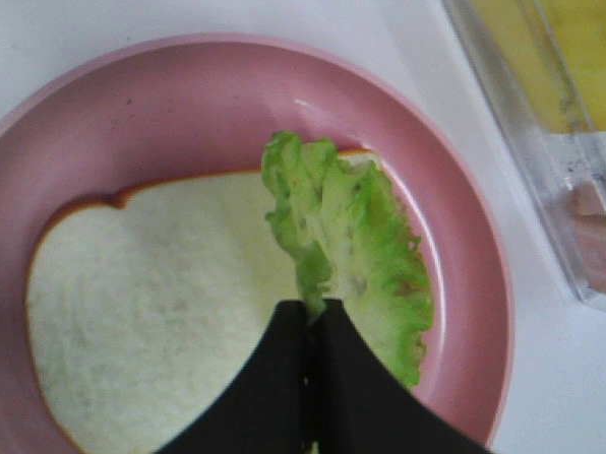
Prompt: By how much does the camera's distance to the spot at (142, 400) exceed its distance to the spot at (340, 321) in mm? A rough figure will do. Answer in JSON.
Response: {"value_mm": 63}

Prompt: By how much does the camera's distance to the spot at (585, 170) exceed its distance to the spot at (94, 37) in mm? A rough figure will do. Answer in JSON.
Response: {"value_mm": 30}

Prompt: How far does the spot at (552, 323) lie from the point of view of this shot in mm? A rough figure will do. Answer in JSON.
Response: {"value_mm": 261}

Prompt: What distance is the spot at (523, 401) from the camera at in mm? A rough figure will do. Answer in JSON.
Response: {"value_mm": 254}

Prompt: Tell me the distance between the spot at (585, 170) and the spot at (552, 323). In mm, please. A rough figure will do. Answer in JSON.
Response: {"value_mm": 86}

Prompt: Find the depth of the spot at (503, 137). In mm, please. A rough figure will do. Answer in JSON.
Response: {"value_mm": 252}

